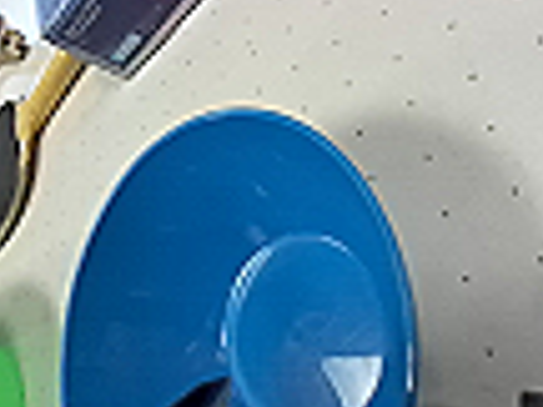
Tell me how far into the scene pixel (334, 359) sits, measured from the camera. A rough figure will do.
About 173 mm.
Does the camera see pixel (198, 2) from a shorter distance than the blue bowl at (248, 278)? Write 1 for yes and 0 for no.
0
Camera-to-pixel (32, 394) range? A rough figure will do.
About 316 mm.
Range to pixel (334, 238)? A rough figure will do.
About 180 mm.
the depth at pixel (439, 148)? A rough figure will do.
About 162 mm.
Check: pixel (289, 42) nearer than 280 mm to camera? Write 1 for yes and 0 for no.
1
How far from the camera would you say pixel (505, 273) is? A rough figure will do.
About 140 mm.
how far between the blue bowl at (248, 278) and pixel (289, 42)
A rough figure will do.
About 116 mm.
